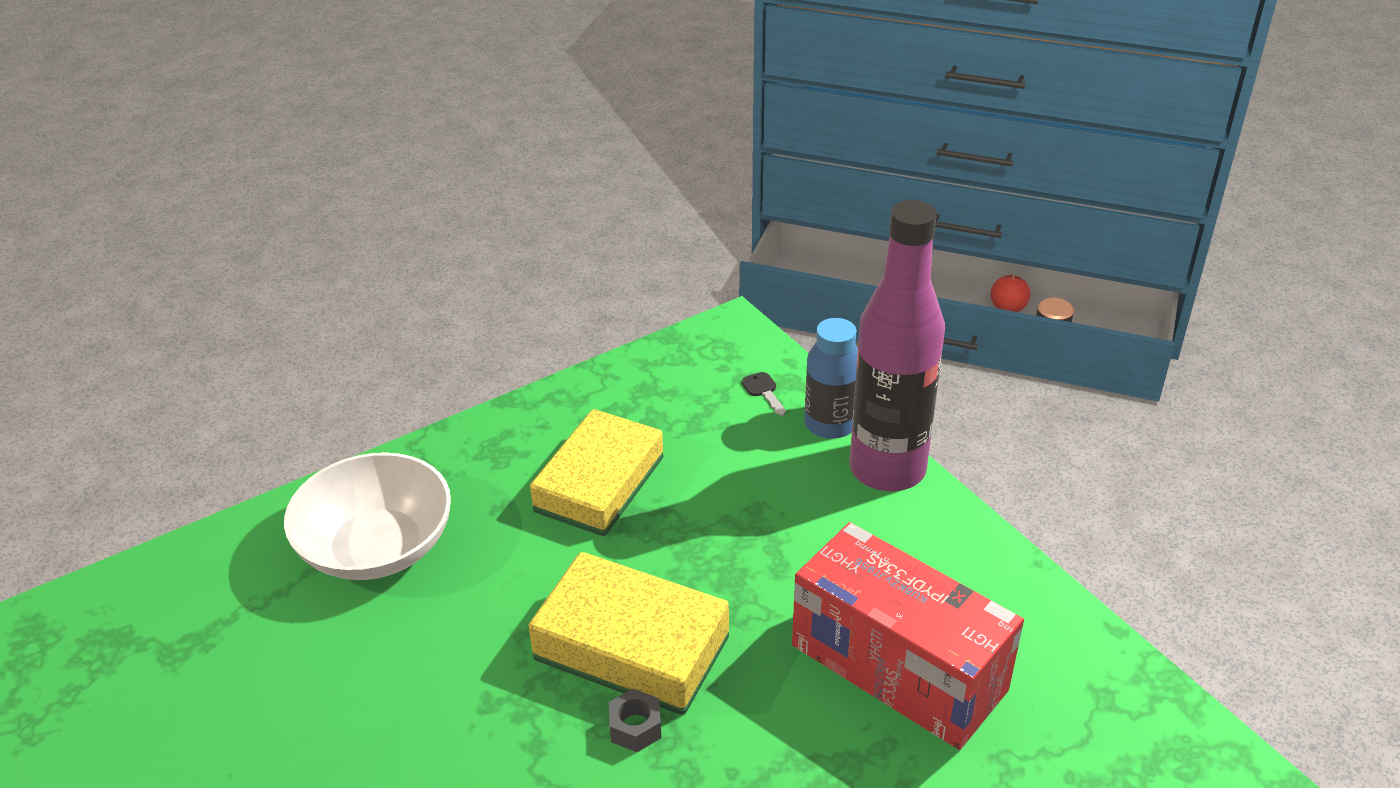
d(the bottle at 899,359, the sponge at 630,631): 265 mm.
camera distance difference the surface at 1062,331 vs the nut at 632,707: 1602 mm.
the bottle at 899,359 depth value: 943 mm.
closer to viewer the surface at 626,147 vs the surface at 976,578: The surface at 976,578.
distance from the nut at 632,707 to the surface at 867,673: 153 mm.
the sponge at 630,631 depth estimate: 880 mm.
